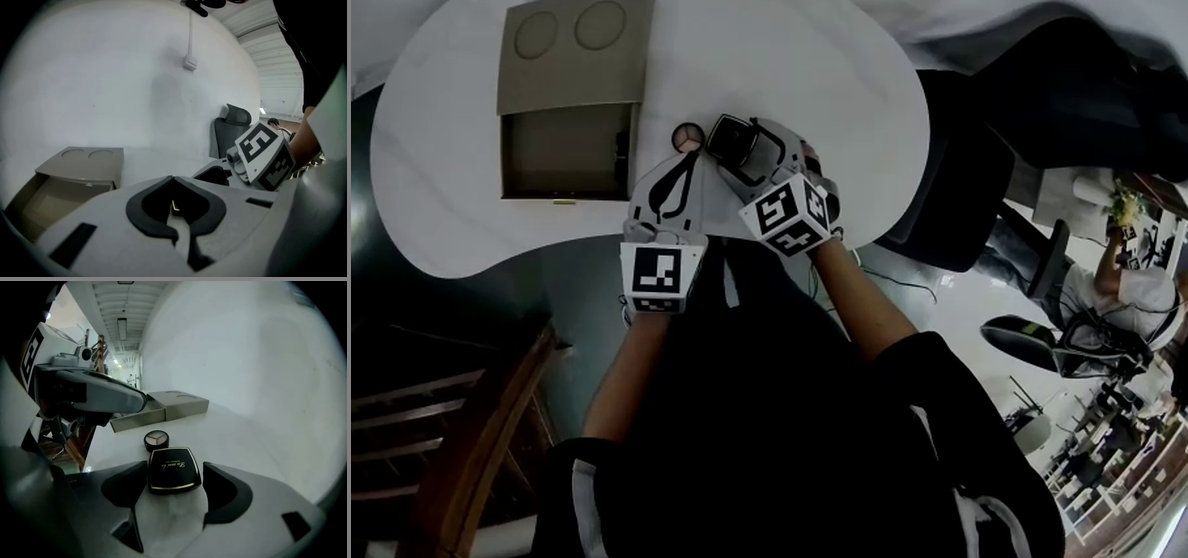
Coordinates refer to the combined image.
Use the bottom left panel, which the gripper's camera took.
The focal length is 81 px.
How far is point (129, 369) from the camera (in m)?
3.32
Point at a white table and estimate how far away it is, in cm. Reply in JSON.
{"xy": [239, 426], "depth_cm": 23.0}
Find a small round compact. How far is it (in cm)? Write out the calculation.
Position in the image: (156, 439)
Edges: (144, 443), (167, 436)
Apparent span = sqrt((167 - 144)**2 + (443 - 436)**2) = 24 px
Physical span ~ 4.5 cm
Depth = focal length * physical span / apparent span = 81 * 4.5 / 24 = 15.2 cm
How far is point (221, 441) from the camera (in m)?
0.18
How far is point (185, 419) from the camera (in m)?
0.26
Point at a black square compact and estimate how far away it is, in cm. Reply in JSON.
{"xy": [171, 473], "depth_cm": 9.7}
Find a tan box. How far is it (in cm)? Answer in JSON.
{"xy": [163, 407], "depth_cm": 23.4}
